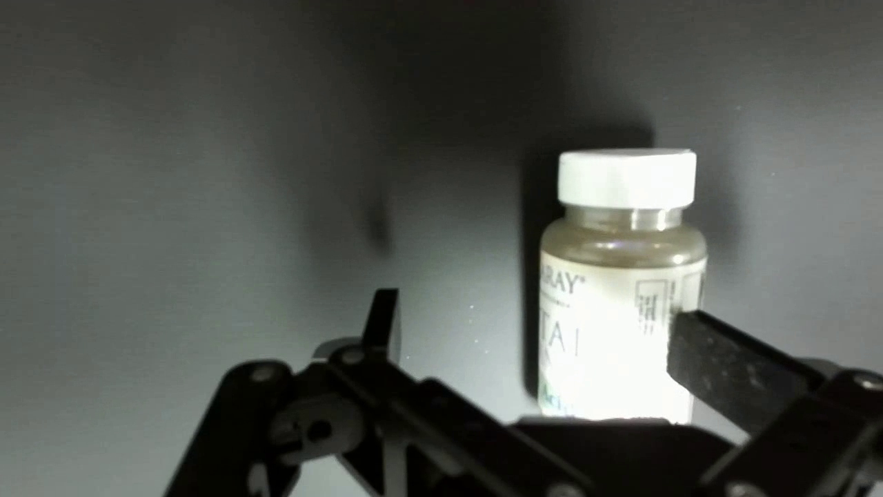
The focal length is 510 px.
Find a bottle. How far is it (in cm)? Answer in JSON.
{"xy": [623, 256], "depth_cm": 15.1}
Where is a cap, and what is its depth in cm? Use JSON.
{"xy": [611, 178], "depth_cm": 15.2}
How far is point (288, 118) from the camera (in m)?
0.182
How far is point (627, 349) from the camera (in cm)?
15.5
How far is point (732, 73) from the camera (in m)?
0.176
